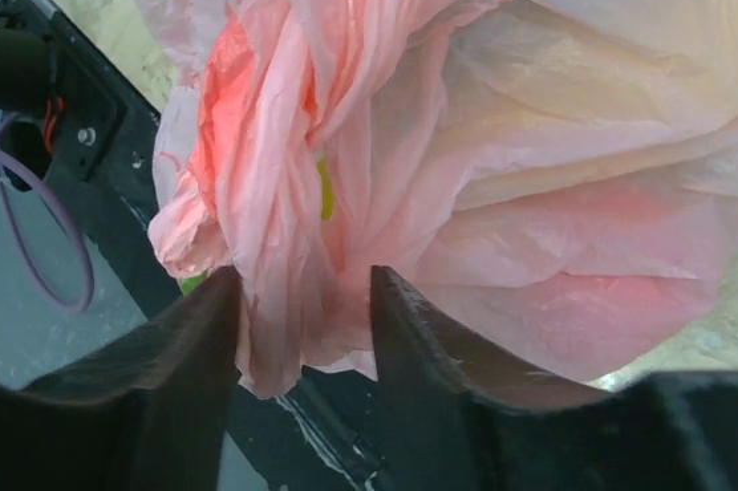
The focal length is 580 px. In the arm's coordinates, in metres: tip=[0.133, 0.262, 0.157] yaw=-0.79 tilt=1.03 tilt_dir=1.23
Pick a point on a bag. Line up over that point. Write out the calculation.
Bag: at (466, 39)
Where the gripper would land: (488, 255)
Gap right in the picture ≈ 0.023 m (as if seen from straight overhead; perspective puts the point's pixel left of the landing spot)
Gap up in the picture ≈ 0.074 m
Picture right, in the arm's axes = (cos(yaw), sin(yaw)) = (cos(-0.79), sin(-0.79)) = (0.704, -0.710)
Picture up, in the arm's axes = (-sin(yaw), cos(yaw)) = (0.710, 0.704)
Move = gap right × picture right + gap up × picture up = 0.023 × (0.704, -0.710) + 0.074 × (0.710, 0.704) = (0.069, 0.036) m
Target = tip + move = (0.133, 0.262) + (0.069, 0.036) = (0.202, 0.298) m
Length of the move = √(0.069² + 0.036²) = 0.078 m
Already lined up (within 0.02 m)? 0.078 ≥ 0.02, so no
